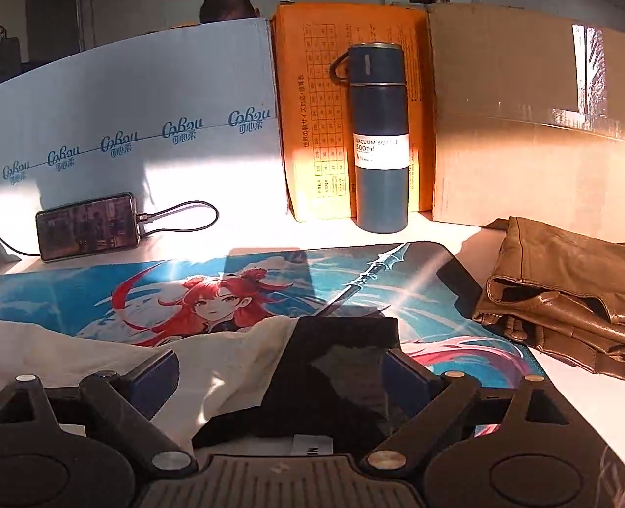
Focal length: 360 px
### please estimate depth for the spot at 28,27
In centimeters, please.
209.2 centimeters.

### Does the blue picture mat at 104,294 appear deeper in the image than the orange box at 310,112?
No.

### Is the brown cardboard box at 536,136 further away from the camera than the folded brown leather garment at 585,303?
Yes.

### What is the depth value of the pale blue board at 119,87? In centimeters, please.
38.2 centimeters.

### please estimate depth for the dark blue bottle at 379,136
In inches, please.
15.3 inches.

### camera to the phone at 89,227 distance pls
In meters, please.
0.428 meters.

